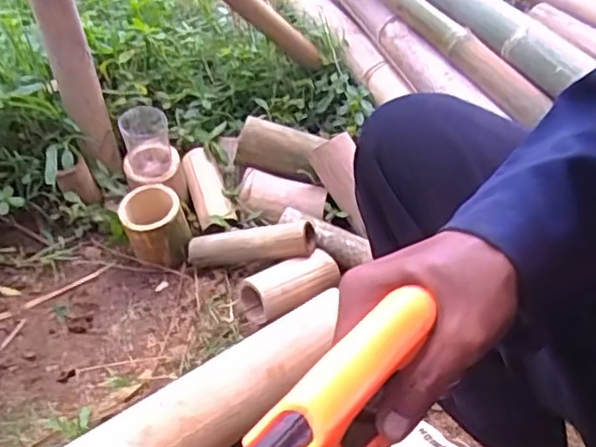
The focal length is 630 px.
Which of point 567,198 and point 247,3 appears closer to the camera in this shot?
point 567,198

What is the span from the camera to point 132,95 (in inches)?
39.38

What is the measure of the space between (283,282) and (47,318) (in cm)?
31.4

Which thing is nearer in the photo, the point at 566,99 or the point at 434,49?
the point at 566,99

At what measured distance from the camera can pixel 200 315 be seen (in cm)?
84.0

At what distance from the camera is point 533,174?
1.089 feet

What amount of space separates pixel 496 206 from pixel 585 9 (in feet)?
3.621

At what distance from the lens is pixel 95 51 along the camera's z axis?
103.7cm

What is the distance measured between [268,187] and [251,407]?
1.213 feet

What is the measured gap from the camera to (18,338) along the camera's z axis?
0.834 metres

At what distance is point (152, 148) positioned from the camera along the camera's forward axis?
923mm

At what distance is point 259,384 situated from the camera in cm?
67.6

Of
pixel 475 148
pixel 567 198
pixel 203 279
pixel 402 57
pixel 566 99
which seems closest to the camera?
pixel 567 198

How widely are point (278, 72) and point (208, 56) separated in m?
0.143

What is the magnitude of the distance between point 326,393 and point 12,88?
808 mm

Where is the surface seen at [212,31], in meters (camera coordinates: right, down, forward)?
(-0.145, -0.328, 1.099)

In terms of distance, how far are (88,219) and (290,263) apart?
316mm

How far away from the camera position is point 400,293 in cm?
30.1

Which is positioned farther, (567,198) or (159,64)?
(159,64)

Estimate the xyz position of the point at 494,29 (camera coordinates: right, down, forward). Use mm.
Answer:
(300, -296, 947)

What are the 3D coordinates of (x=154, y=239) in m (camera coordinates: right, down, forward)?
(-0.190, 0.022, 0.863)

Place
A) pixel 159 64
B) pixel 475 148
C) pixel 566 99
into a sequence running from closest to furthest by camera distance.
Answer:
pixel 566 99, pixel 475 148, pixel 159 64

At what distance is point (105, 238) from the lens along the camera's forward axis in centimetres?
92.9
